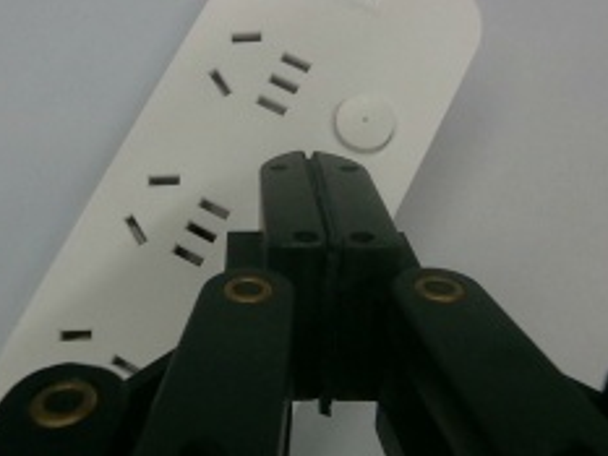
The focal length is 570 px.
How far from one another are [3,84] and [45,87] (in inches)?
0.55

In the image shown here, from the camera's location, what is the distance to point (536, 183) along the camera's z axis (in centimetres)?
17.0

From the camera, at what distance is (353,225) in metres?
0.090

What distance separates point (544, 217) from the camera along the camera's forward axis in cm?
16.8

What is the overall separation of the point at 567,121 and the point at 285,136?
0.090 meters

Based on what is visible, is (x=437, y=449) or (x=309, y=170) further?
(x=309, y=170)

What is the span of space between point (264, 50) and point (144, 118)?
35 millimetres

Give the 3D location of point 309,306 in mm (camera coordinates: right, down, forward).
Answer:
(1, 12, 86)

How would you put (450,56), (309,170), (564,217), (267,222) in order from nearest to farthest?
1. (267,222)
2. (309,170)
3. (450,56)
4. (564,217)

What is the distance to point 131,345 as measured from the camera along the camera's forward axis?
0.130 meters

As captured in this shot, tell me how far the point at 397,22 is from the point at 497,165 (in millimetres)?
54

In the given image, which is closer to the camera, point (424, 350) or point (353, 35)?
point (424, 350)

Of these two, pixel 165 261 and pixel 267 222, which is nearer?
pixel 267 222

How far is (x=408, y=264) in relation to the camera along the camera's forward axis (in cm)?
8.8

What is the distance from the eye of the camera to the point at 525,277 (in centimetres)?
16.5

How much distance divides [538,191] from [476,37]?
51 millimetres

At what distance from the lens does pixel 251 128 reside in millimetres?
140

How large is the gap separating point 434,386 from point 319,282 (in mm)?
25

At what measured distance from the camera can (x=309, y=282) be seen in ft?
0.281

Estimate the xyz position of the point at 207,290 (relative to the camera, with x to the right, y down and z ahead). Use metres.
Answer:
(-0.013, 0.009, 0.077)

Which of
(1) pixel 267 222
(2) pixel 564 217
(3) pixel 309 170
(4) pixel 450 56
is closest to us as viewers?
(1) pixel 267 222

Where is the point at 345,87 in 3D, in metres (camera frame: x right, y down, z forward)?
(0.010, -0.035, 0.142)

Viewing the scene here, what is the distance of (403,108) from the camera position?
14.2cm
